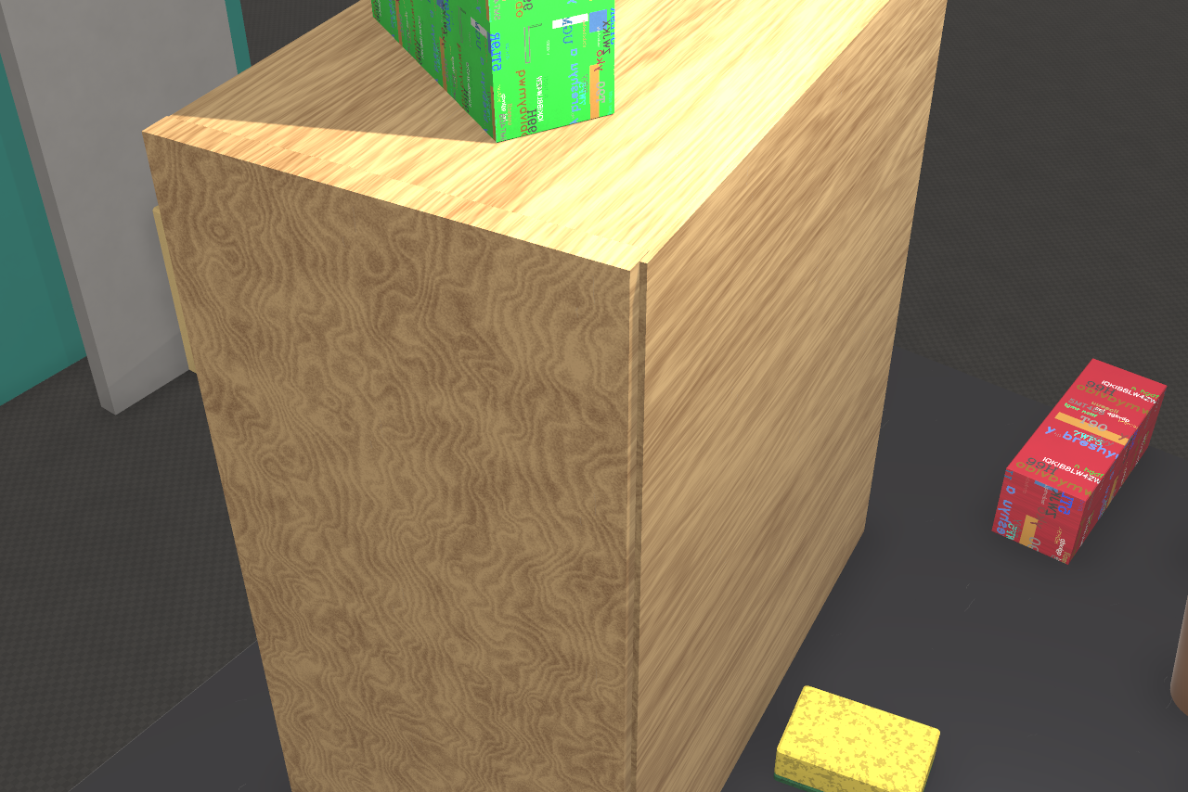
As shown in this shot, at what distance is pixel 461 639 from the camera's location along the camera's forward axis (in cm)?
79.2

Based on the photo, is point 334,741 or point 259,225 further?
point 334,741

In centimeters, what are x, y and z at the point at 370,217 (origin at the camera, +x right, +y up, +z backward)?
(-10.1, 8.1, -63.7)

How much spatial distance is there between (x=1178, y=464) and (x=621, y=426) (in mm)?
839

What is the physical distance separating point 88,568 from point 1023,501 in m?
1.403

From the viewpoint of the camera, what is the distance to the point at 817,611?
1140mm

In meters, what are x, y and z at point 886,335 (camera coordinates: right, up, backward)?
(0.222, 0.046, -1.066)

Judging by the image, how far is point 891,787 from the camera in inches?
38.26

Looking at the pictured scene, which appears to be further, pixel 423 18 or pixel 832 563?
pixel 832 563

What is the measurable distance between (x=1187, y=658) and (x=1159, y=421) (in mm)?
1356

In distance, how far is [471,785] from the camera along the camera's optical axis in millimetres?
878

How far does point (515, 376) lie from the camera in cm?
65.0

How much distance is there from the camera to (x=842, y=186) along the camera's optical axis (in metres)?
0.827

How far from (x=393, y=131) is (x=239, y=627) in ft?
4.616

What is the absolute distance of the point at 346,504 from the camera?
2.534ft

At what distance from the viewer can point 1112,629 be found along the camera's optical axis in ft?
3.714

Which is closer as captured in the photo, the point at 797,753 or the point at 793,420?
the point at 793,420
